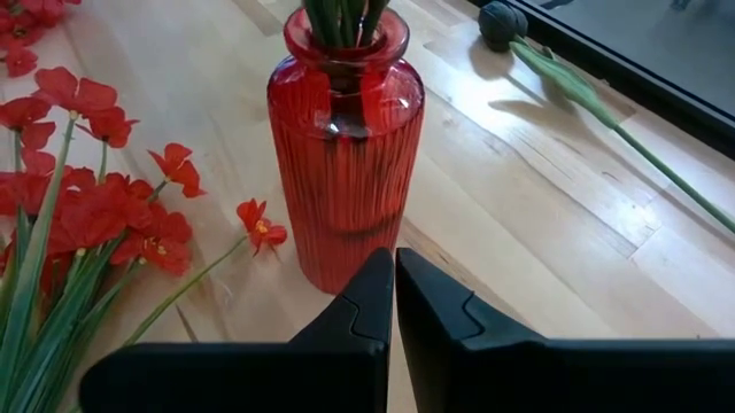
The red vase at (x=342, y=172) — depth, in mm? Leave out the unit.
119
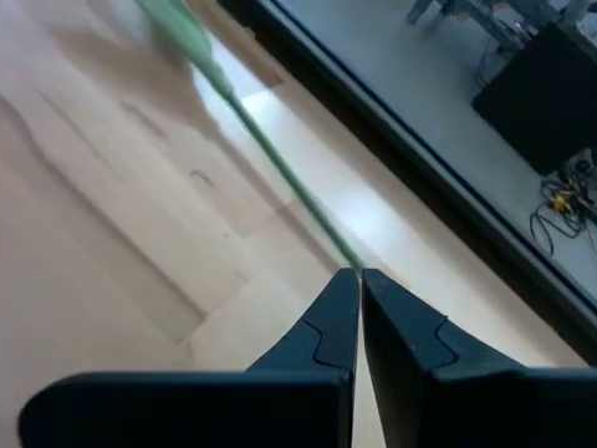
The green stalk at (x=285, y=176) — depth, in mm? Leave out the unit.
172
